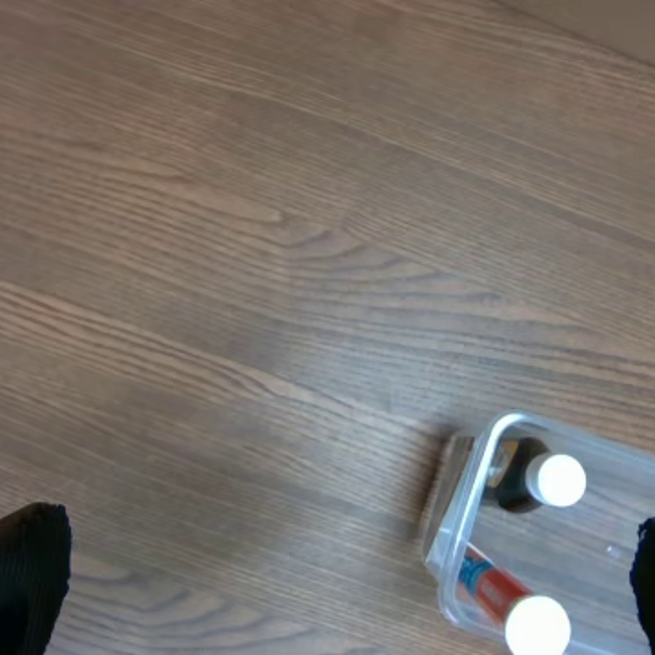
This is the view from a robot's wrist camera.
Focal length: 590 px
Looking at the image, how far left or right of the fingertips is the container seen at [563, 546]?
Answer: Something like 17 cm right.
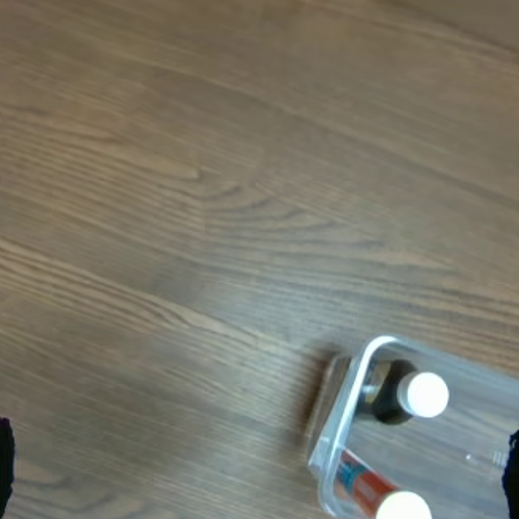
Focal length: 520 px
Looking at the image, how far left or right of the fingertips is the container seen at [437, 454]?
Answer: Something like 16 cm right.
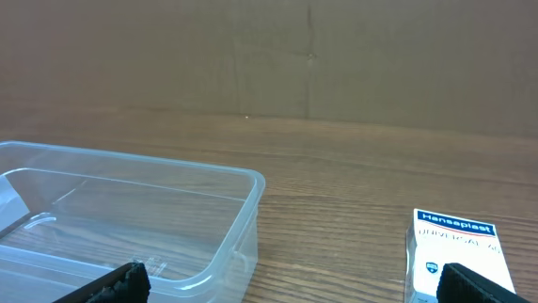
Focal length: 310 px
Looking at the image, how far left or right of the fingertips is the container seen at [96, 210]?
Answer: Something like 23 cm left.
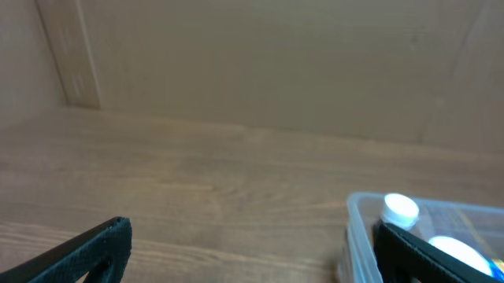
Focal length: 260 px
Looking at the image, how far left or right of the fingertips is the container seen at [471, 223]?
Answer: Something like 25 cm right.
